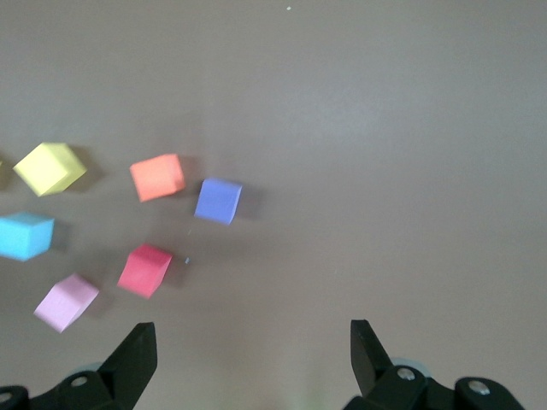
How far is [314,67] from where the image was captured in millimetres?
562

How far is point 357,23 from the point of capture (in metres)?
0.548

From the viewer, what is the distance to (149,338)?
0.144 meters

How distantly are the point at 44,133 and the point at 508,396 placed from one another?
2.343 feet

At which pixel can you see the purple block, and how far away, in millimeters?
(218, 200), 546 millimeters

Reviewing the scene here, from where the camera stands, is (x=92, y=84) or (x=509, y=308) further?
(x=509, y=308)

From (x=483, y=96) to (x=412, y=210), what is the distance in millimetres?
228

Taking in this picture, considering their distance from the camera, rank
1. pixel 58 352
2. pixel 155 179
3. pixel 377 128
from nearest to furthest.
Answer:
pixel 155 179 → pixel 377 128 → pixel 58 352

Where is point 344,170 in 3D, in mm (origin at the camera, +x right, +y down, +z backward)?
(122, -64, -591)

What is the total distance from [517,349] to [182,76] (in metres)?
0.818

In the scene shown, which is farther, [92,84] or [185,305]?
[185,305]

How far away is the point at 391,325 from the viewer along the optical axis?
0.641m

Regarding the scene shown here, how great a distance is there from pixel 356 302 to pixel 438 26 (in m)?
0.508

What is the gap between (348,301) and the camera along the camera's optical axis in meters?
0.635

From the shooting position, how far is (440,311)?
63.5cm

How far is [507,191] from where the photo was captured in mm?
593

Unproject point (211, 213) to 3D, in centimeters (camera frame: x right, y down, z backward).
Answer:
(-10.6, 1.3, -55.0)

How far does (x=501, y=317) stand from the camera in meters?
0.635
